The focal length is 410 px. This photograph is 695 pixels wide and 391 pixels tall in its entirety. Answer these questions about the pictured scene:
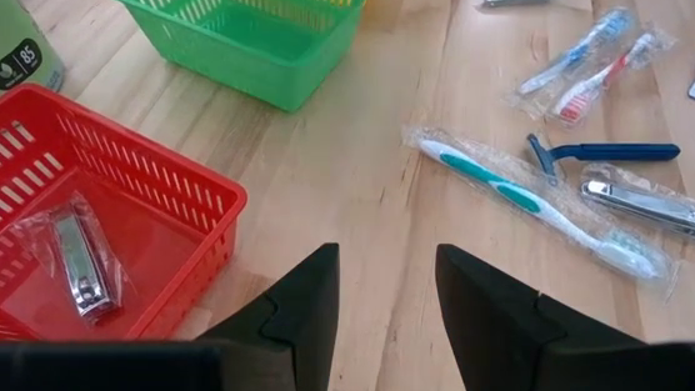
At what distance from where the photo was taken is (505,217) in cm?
25.8

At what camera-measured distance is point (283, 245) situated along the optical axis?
24.1 cm

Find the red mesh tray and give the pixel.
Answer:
[138,191]

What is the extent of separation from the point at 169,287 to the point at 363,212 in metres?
0.125

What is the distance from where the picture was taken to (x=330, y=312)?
90 millimetres

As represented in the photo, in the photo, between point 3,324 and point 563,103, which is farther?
point 563,103

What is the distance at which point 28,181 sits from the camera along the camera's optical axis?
0.237 metres

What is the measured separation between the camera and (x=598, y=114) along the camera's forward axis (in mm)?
315

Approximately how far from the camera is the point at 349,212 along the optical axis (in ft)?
0.838

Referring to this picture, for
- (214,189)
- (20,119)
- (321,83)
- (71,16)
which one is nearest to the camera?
(214,189)

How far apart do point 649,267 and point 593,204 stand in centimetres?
5.2

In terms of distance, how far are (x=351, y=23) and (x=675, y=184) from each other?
26.0 cm

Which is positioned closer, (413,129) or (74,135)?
(74,135)

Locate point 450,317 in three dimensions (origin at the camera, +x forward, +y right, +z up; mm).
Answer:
(93, 24, -28)

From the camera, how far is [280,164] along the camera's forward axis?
0.273 m

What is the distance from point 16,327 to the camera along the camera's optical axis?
0.667ft

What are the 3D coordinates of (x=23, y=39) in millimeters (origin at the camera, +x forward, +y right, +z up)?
(263, -211, 101)

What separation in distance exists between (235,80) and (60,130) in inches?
4.50
